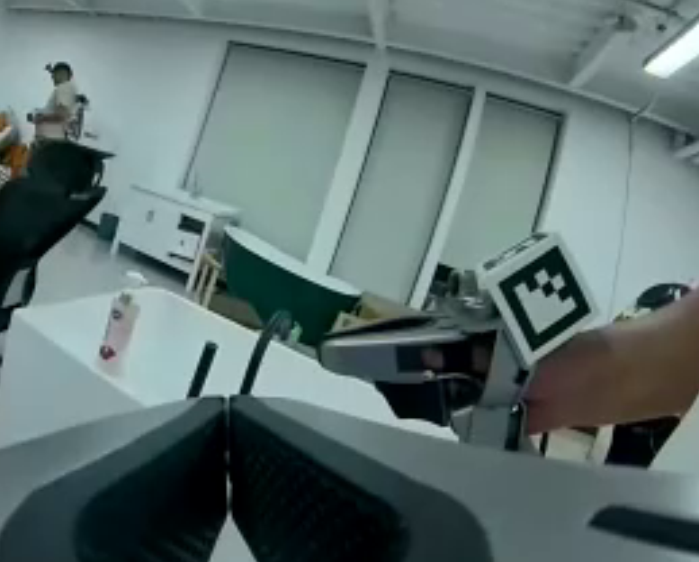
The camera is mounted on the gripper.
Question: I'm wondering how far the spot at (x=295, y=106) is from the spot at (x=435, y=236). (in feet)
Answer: 6.1 ft.

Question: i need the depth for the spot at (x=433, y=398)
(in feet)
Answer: 1.1 ft.

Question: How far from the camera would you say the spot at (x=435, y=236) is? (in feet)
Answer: 12.2 ft.

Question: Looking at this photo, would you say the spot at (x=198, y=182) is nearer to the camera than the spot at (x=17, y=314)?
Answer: No.

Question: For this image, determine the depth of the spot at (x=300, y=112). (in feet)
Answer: 12.5 ft.

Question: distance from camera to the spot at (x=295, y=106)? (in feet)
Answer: 12.5 ft.

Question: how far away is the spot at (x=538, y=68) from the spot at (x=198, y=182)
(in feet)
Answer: 11.5 ft.

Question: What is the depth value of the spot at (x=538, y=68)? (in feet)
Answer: 11.0 ft.

